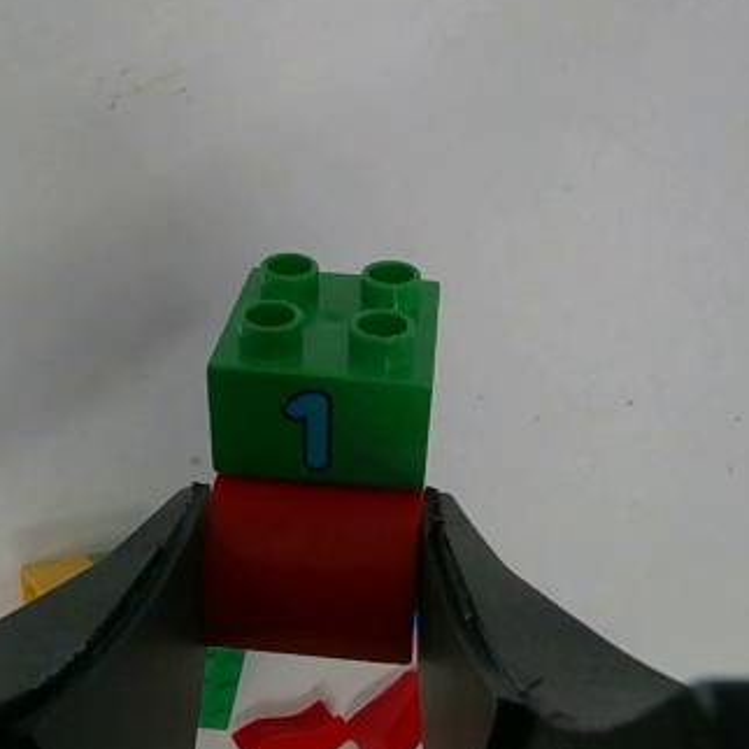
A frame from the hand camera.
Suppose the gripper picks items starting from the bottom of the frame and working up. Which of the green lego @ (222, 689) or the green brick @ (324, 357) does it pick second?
The green brick
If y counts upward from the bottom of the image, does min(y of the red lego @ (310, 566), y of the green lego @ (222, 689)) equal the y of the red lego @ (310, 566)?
No
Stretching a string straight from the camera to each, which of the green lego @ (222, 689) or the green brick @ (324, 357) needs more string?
The green lego
